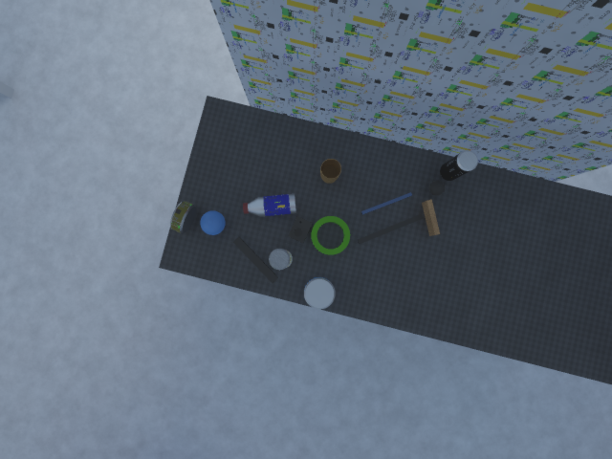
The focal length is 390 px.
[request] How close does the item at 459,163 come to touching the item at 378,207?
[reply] 9.9 centimeters.
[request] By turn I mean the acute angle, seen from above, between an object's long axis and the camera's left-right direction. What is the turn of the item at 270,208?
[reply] 6°.
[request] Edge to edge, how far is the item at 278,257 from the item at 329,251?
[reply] 6.8 centimeters.
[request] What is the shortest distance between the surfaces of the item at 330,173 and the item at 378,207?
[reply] 11.3 centimeters.
